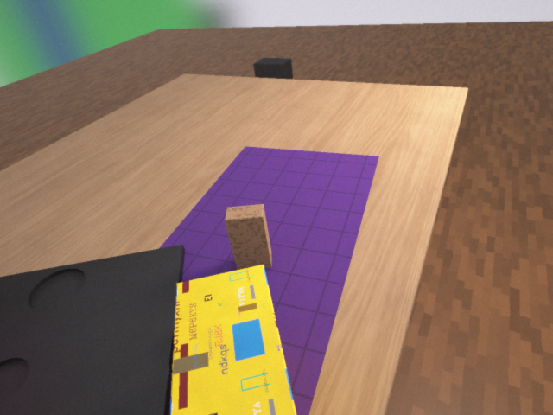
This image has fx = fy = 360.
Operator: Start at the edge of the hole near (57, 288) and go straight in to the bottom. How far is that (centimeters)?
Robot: 0.5
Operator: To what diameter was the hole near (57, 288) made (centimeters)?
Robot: 5.3
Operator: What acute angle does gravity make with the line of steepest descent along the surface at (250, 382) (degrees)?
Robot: 90
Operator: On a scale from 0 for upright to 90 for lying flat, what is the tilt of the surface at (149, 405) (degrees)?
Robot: 90
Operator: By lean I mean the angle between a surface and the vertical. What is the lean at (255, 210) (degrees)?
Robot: 90
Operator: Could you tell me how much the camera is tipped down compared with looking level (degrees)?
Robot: 37
